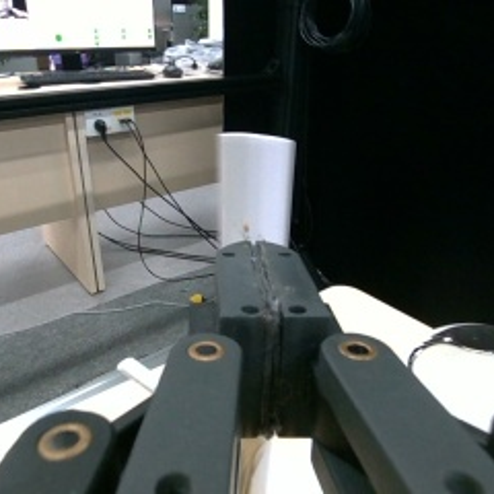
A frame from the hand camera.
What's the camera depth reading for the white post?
123 millimetres

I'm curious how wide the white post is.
21 millimetres

